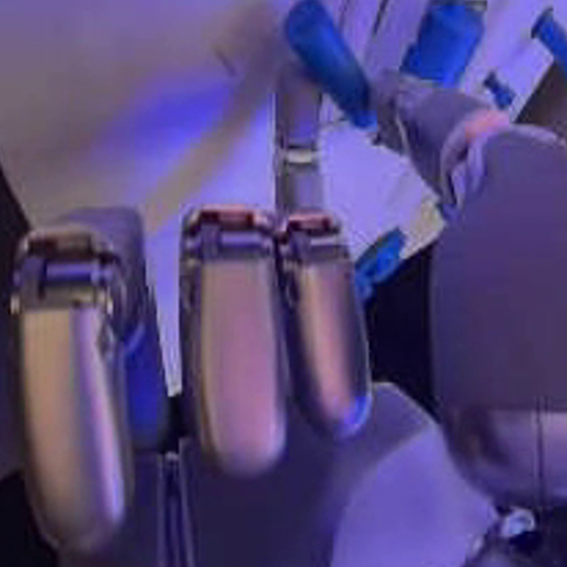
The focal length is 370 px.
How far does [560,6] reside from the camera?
181 mm

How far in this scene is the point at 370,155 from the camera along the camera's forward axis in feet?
0.694

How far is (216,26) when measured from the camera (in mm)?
105

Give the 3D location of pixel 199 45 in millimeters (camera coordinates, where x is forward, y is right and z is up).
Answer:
(108, -29, 59)

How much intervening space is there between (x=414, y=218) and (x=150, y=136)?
0.294 m

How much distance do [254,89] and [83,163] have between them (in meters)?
0.067

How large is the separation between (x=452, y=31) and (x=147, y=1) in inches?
4.18

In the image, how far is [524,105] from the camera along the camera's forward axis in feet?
0.970

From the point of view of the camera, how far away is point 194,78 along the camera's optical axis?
117mm

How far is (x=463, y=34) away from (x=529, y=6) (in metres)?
0.117

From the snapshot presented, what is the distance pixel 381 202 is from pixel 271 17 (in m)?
0.184

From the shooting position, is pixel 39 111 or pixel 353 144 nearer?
pixel 39 111

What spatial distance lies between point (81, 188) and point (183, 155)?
4.1 centimetres

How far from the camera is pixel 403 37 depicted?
0.123 m

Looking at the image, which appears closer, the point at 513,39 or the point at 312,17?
the point at 312,17

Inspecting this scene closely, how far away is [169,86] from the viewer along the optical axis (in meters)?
0.115

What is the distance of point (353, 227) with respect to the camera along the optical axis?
0.284m

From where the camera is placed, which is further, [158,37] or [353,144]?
[353,144]

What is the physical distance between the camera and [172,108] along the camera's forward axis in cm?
12.2

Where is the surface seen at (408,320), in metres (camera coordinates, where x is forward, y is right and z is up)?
(0.474, 0.163, -0.043)

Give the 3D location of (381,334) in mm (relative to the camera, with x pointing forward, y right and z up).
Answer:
(472, 124, -55)
